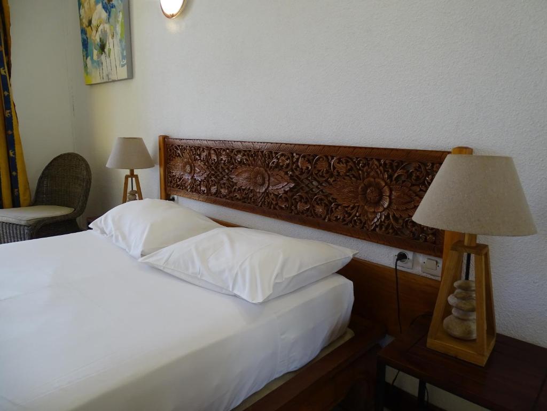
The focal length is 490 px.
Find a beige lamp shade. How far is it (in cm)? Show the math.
Location: (477, 197)
Opposite edges: (426, 192), (527, 203)
Size in pixels = √((527 − 426)² + (203 − 192)²) = 102 px
Physical size ≈ 23.4 cm
Depth = focal length × physical size ÷ size in pixels = 490 × 23.4 ÷ 102 = 112.4 cm
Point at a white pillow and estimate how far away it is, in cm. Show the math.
Location: (250, 261)
Opposite edges: (139, 260), (345, 264)
Size in pixels = √((345 − 139)² + (264 − 260)²) = 206 px
Physical size ≈ 61.7 cm
Depth = focal length × physical size ÷ size in pixels = 490 × 61.7 ÷ 206 = 146.8 cm
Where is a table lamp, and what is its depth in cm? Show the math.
Location: (471, 215)
Opposite edges: (460, 357), (481, 156)
Size in pixels = √((481 − 460)² + (357 − 156)²) = 202 px
Physical size ≈ 47.6 cm
Depth = focal length × physical size ÷ size in pixels = 490 × 47.6 ÷ 202 = 115.5 cm
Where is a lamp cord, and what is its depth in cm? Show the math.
Location: (398, 259)
Opposite edges: (399, 252), (399, 333)
Size in pixels = 333 − 252 = 81 px
Physical size ≈ 24.4 cm
Depth = focal length × physical size ÷ size in pixels = 490 × 24.4 ÷ 81 = 147.6 cm
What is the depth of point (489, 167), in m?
1.124
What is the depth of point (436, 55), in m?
1.377
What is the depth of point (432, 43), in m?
1.380
